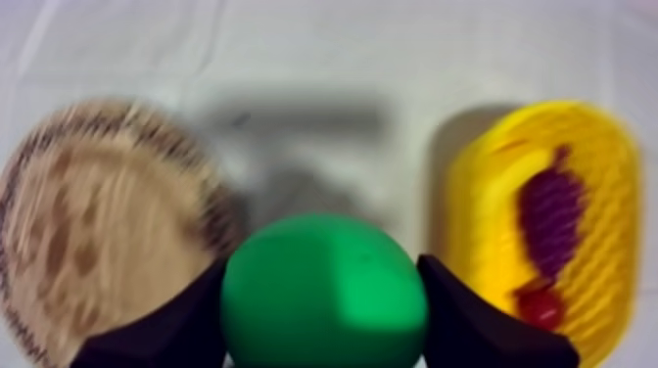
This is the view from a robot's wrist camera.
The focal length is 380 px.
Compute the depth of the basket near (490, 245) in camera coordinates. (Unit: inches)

13.4

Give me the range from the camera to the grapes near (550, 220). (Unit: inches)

11.9

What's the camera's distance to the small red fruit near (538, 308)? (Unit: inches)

12.3

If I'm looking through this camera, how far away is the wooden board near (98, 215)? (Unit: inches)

11.8

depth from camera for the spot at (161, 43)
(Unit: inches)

12.3

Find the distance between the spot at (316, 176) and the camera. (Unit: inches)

12.7

